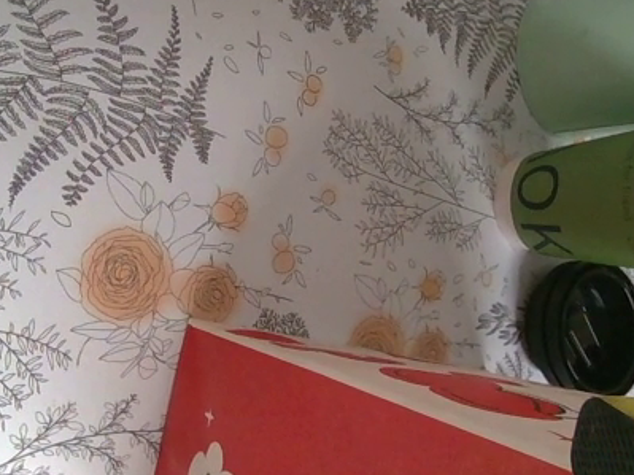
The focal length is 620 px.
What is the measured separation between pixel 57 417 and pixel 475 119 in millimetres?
289

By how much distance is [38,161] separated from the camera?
0.236 meters

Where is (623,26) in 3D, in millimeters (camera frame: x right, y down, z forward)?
(173, -120, 359)

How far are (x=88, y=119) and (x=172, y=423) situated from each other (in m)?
0.134

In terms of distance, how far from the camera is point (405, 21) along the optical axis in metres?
0.355

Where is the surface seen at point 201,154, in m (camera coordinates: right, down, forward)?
(-0.053, -0.038, 0.279)

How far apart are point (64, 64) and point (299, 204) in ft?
0.425

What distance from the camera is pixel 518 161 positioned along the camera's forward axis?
0.399 meters

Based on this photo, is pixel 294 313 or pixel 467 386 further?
pixel 294 313

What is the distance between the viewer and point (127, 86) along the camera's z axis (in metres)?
0.257

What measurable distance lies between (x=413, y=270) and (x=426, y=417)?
205 millimetres

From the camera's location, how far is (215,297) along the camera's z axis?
285 mm

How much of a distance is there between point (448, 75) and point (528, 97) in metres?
0.073

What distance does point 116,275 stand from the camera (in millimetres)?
256

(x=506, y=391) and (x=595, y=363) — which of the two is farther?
(x=595, y=363)

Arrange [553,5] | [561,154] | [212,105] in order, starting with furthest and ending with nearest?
[553,5] → [561,154] → [212,105]

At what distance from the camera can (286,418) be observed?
0.203 metres

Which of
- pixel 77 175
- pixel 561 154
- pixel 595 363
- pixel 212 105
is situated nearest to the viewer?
pixel 77 175

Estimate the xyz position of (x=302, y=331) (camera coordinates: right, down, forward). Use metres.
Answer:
(-0.008, 0.047, 0.315)

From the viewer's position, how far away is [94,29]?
0.248m

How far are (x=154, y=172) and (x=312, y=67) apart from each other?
4.07 inches

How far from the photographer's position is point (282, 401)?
0.675ft

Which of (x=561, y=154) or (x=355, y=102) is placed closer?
(x=355, y=102)
